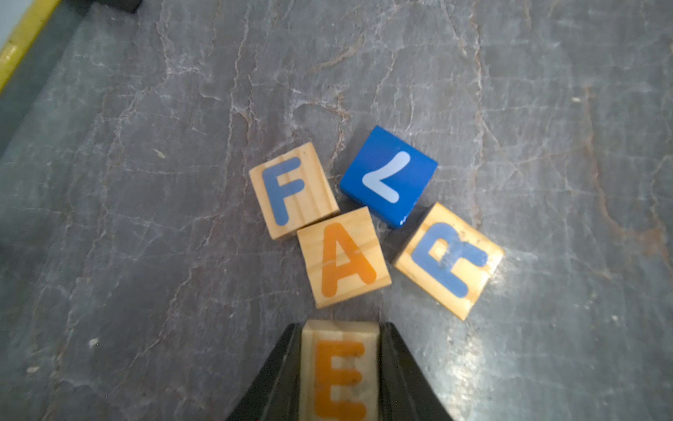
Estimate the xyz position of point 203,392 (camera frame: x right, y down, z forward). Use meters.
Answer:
(-0.058, 0.075, 0.100)

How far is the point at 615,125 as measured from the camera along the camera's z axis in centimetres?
10.5

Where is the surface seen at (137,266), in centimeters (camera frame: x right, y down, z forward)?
(-9.5, 2.7, 11.1)

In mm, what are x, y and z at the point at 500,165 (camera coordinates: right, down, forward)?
(72, -16, 106)

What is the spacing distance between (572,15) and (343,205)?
14.3cm

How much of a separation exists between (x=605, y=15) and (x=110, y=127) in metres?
0.26

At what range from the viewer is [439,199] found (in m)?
0.10

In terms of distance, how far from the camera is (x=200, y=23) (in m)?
0.13

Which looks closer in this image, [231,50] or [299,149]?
[299,149]

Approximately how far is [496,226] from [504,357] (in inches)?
1.93

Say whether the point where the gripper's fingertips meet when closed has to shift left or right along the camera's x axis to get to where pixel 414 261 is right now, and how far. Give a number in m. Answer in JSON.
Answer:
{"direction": "right", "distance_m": 0.028}

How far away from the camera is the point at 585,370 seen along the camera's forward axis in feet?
0.30

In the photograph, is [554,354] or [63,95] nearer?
[554,354]

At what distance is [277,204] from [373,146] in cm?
4.5

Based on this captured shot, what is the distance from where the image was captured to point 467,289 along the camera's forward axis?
0.09 meters

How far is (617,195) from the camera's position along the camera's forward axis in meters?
0.10

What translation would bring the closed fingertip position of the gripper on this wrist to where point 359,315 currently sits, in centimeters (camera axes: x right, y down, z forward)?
(0.8, -0.6, 0.5)

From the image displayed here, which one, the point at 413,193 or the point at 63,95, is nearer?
the point at 413,193

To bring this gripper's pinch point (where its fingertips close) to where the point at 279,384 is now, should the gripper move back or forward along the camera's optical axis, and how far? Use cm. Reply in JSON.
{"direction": "back", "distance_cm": 3.0}

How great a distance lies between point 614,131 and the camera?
0.10 metres

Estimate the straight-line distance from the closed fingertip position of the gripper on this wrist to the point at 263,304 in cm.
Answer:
3.6

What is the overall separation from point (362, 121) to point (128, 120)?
123 millimetres

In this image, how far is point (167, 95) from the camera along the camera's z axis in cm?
12.4

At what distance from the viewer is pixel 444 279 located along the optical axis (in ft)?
0.28

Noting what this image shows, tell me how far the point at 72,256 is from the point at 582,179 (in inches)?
9.39
